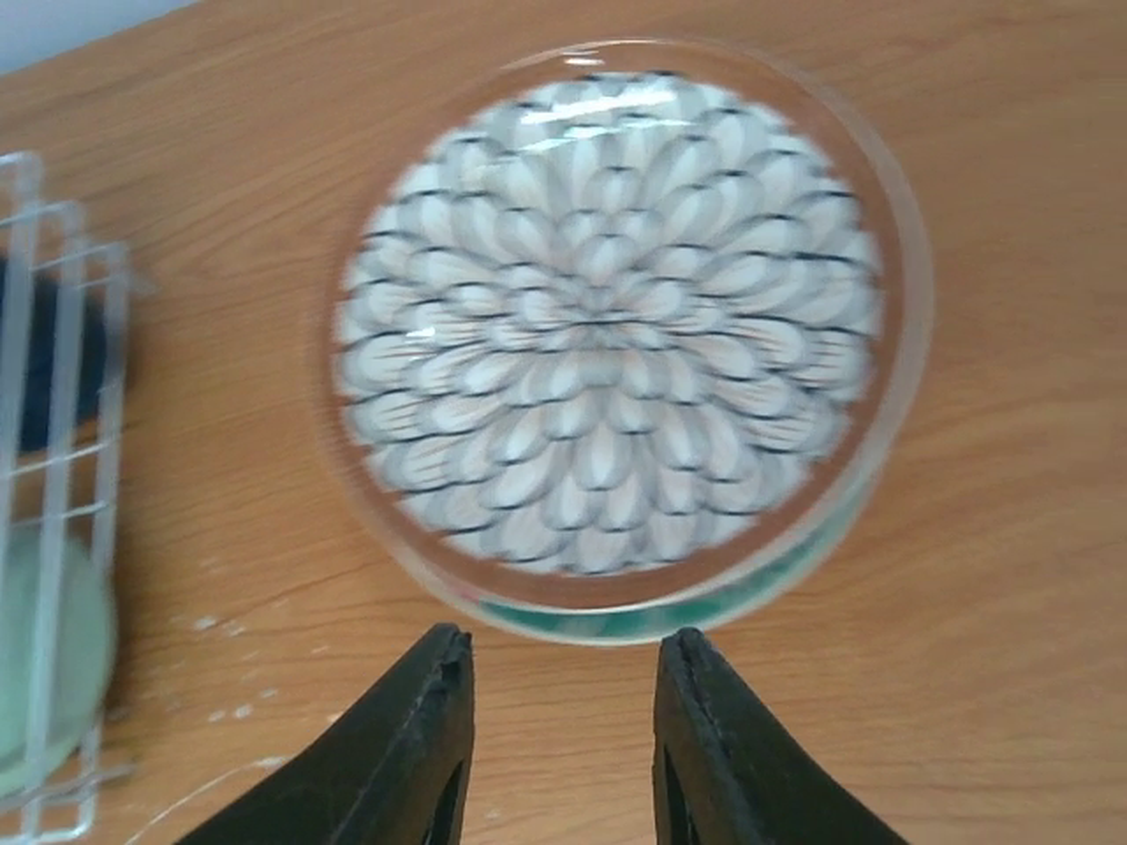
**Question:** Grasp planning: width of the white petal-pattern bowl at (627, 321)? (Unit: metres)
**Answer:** It's about 0.20 m across.

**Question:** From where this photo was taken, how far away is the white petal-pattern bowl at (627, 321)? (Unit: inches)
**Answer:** It's roughly 10 in from the lens.

